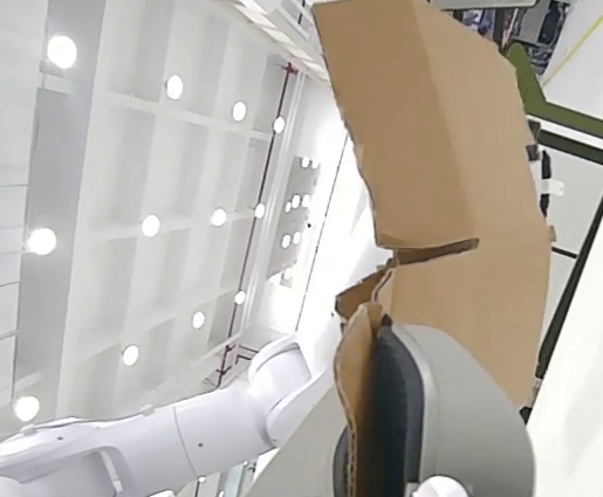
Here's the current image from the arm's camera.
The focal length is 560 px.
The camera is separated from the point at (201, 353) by 6.8 m.
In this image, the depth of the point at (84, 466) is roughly 0.6 m.
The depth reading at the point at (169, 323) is 6.4 m.
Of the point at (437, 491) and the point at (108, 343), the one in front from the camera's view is the point at (437, 491).
